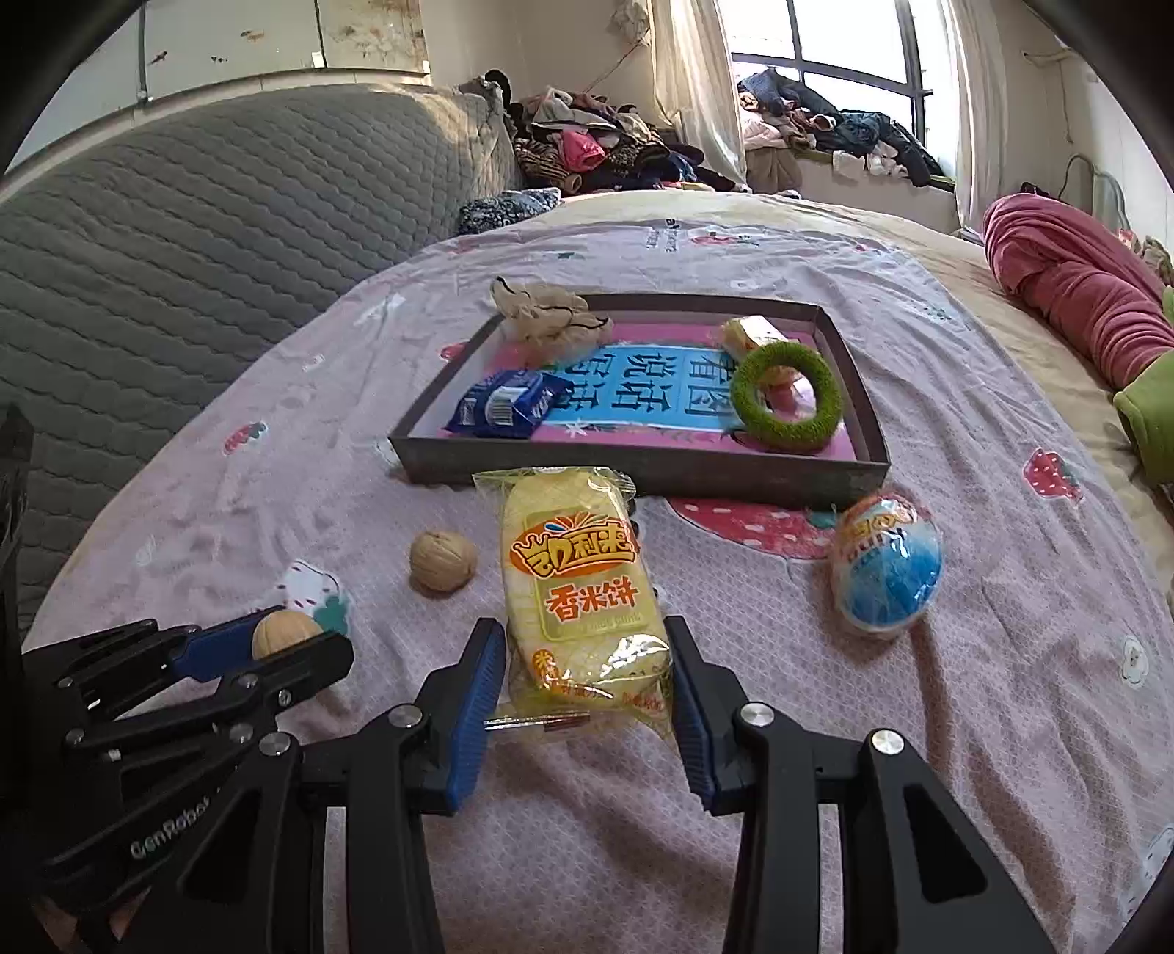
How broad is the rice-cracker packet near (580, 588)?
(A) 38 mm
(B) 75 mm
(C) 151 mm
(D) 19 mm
A
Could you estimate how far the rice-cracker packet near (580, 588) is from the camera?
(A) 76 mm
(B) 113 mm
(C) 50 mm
B
